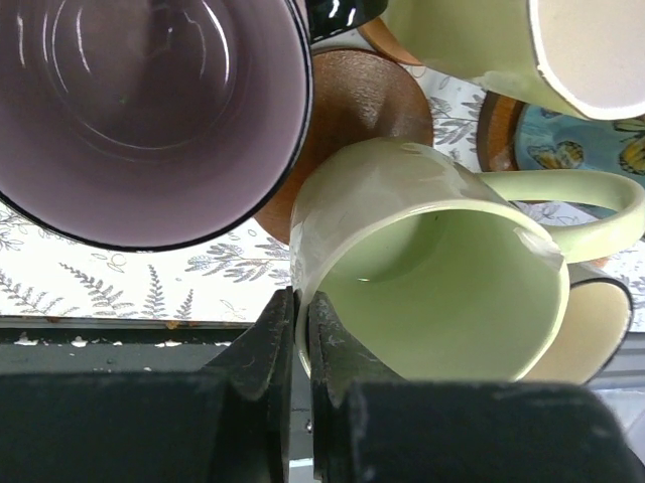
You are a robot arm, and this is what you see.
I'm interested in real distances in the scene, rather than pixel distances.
Query: Determine the distance from the spot at pixel (37,337) to the spot at pixel (46,212). Tell me briefly.
Result: It comes to 16 centimeters.
Query: Is the spot at pixel (396,209) in front of the spot at pixel (548,203), as seen from the camera?
Result: Yes
Query: What is the distance between the camera and the spot at pixel (46,212)? Tell me briefly.
Result: It's 11 centimeters away.
Query: distance from camera to the spot at pixel (379,363)? Tell me briefly.
Result: Looks like 8 centimeters.
